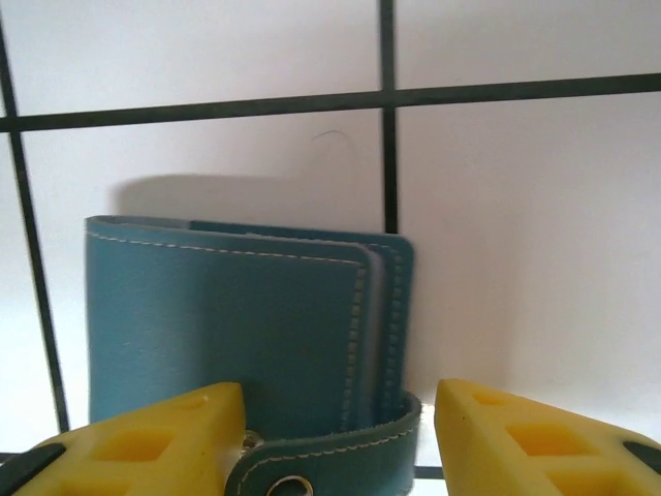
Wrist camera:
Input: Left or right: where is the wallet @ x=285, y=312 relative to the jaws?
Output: To reach the wallet, the hand has to go left.
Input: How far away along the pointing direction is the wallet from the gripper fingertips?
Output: Along where the gripper points, the separation between its tips and the wallet is 0.007 metres.
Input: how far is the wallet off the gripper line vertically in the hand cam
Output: Aligning the fingers with the wallet, as seen in the wrist camera, takes a vertical move of 0.020 metres up.
